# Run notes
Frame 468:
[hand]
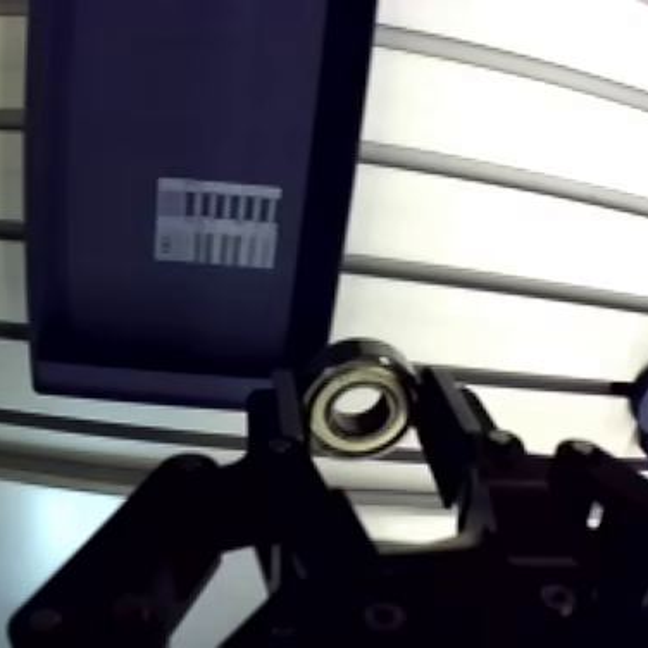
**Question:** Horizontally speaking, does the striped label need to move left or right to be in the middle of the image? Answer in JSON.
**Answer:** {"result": "right"}

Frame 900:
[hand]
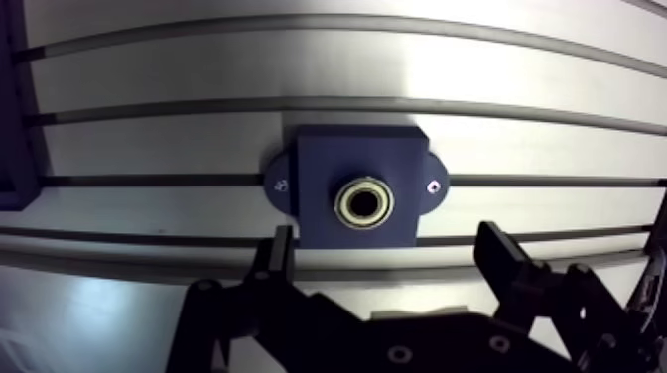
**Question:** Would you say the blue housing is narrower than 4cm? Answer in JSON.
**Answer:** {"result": false}

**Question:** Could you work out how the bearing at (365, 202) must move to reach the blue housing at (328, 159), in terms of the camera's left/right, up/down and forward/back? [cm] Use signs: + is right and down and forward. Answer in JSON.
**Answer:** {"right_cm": -2.2, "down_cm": -2.4, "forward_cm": -0.9}

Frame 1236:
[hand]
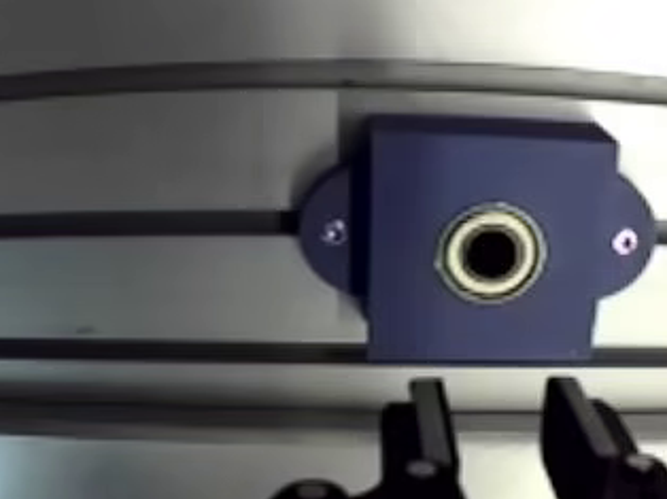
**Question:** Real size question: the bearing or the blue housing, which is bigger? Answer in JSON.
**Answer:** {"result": "blue housing"}

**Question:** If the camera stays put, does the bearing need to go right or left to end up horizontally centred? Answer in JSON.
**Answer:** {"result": "left"}

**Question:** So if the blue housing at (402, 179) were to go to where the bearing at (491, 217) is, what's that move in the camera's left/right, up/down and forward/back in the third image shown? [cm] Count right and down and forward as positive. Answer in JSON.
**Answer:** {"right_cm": 2.7, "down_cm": 1.0, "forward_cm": 0.4}

